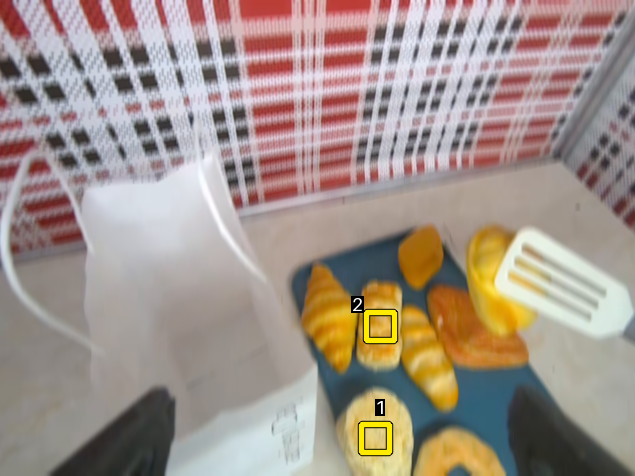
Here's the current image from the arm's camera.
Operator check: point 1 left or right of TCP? right
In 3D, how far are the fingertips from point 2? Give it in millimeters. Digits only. 375
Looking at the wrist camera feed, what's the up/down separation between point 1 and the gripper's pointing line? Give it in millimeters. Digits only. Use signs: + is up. -285
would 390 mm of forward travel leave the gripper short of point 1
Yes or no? no
